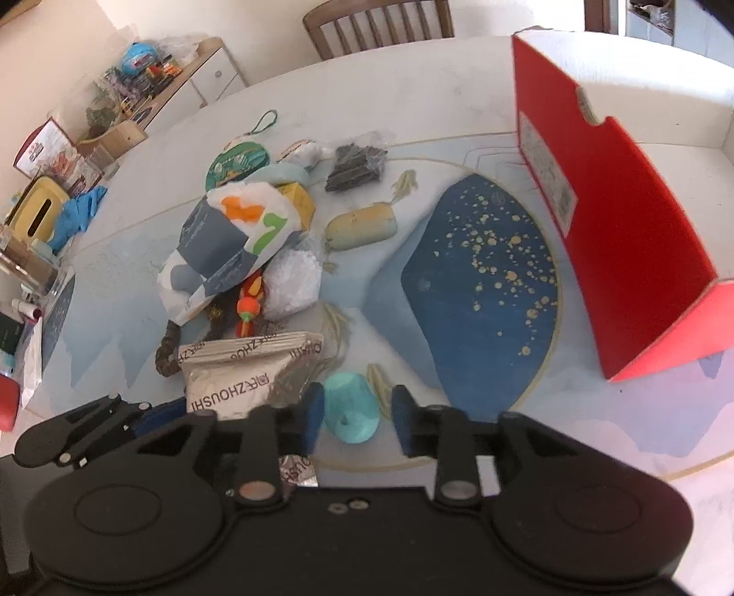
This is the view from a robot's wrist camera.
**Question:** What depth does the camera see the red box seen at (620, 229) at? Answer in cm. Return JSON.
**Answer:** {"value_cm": 11.7}

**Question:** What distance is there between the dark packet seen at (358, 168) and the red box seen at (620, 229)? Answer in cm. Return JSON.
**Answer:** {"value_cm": 20.1}

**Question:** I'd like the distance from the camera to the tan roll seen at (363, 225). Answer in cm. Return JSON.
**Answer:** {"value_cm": 23.6}

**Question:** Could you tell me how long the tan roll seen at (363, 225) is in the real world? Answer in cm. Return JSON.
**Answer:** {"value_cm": 5.3}

